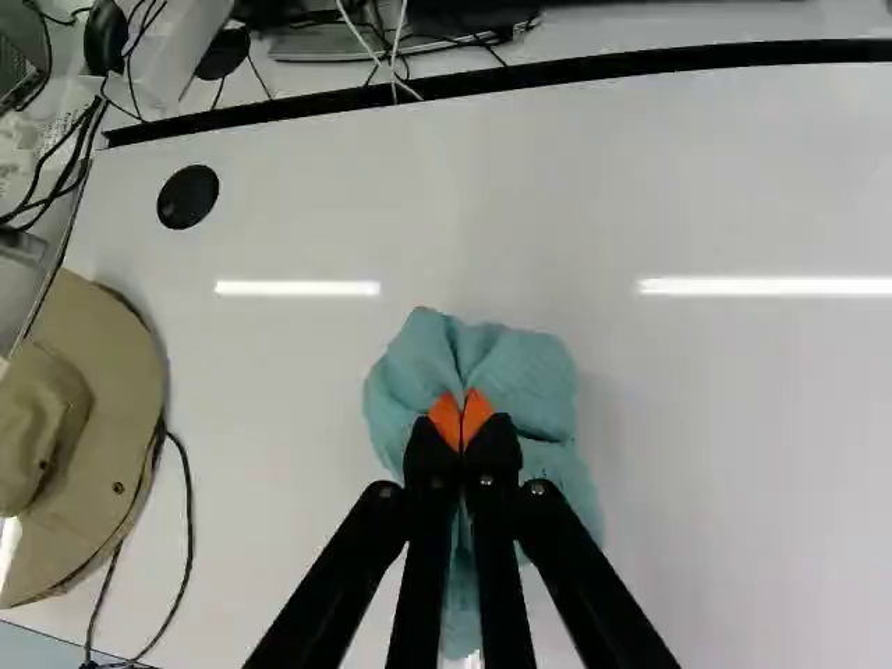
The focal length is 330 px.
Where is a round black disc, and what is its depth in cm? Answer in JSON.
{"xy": [187, 198], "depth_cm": 41.0}
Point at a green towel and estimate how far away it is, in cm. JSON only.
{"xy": [512, 379], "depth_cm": 17.7}
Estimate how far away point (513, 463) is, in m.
0.131
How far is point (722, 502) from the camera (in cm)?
25.7
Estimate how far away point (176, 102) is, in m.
0.437
